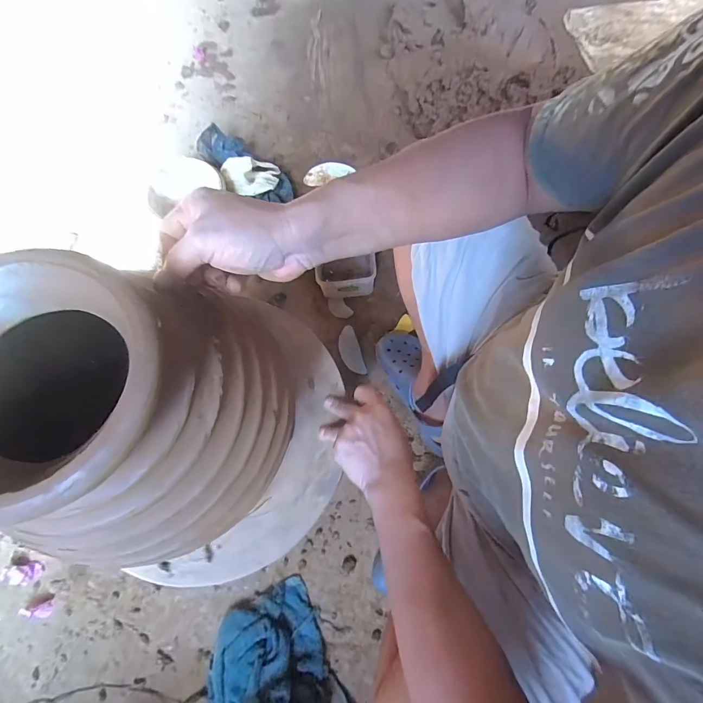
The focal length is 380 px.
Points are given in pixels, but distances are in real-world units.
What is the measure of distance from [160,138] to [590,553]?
1.416m

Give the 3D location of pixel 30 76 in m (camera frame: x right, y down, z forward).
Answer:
(-1.314, -1.125, 1.540)

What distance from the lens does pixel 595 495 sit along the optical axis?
0.214m

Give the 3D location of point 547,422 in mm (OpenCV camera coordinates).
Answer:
(143, 52, 276)

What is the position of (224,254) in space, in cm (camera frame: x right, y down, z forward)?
(-9.7, -7.4, 28.7)

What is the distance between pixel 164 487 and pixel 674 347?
0.329 meters

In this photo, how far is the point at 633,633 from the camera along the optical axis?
0.611 feet

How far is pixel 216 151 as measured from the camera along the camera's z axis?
0.890 metres

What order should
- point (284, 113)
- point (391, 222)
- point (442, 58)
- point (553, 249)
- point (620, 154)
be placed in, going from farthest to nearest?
point (284, 113), point (442, 58), point (553, 249), point (391, 222), point (620, 154)

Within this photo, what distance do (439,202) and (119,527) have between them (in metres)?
0.362

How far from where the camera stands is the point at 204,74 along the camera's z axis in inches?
43.16

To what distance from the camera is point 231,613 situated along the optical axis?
0.700 meters

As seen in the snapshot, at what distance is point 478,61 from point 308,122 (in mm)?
453

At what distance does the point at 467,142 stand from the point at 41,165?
1770 millimetres

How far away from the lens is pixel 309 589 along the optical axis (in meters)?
0.716

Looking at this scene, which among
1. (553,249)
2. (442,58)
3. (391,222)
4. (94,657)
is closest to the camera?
(391,222)

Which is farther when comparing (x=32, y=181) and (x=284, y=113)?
(x=32, y=181)

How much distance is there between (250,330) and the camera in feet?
1.166

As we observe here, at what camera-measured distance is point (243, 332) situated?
34.3 cm

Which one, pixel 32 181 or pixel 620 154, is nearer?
pixel 620 154

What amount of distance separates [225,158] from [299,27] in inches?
21.69

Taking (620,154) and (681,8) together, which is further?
(681,8)

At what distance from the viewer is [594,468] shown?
0.713 ft
